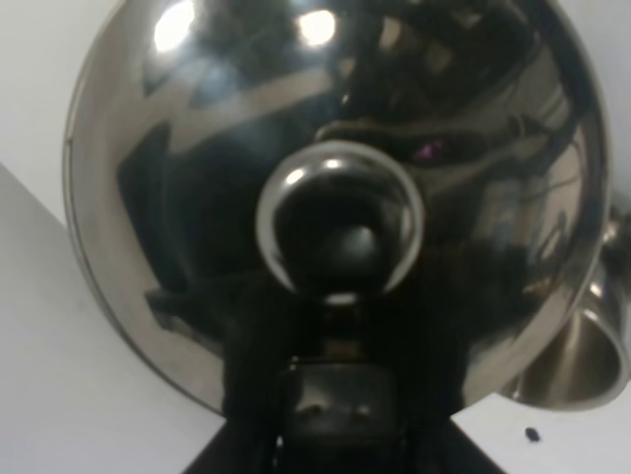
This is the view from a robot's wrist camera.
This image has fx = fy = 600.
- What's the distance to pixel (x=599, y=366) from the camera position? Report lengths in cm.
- 20.3 cm
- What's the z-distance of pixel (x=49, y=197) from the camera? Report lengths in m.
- 0.373 m
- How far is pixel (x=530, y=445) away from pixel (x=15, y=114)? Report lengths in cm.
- 32.4 cm
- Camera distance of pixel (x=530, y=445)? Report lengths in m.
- 0.313 m
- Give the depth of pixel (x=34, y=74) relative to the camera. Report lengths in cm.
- 29.5 cm
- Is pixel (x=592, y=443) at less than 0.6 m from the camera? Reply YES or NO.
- YES
